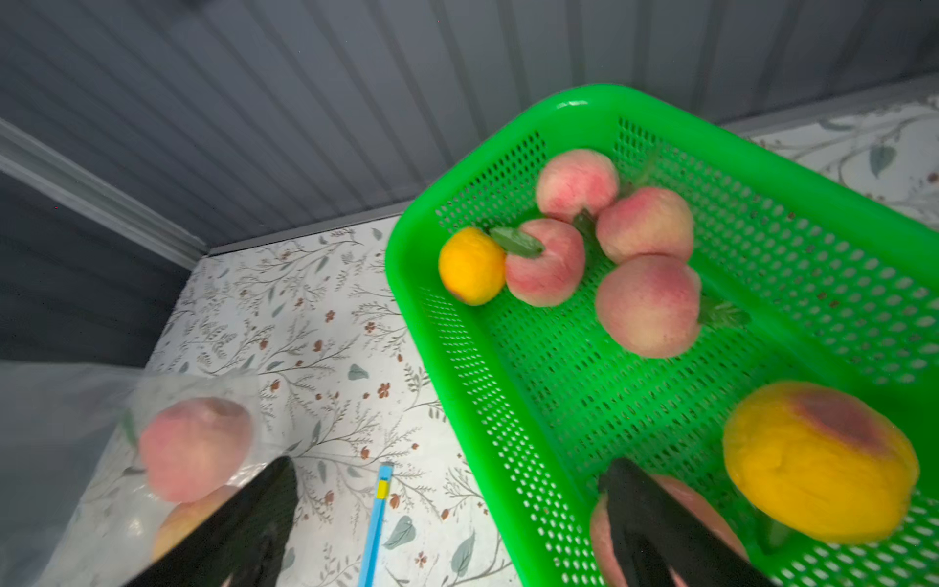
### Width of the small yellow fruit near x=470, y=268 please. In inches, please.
2.6 in

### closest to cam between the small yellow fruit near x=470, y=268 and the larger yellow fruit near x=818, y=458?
the larger yellow fruit

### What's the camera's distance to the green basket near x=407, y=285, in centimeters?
29.0 cm

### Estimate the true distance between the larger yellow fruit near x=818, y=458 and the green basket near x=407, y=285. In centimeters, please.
26.8 cm

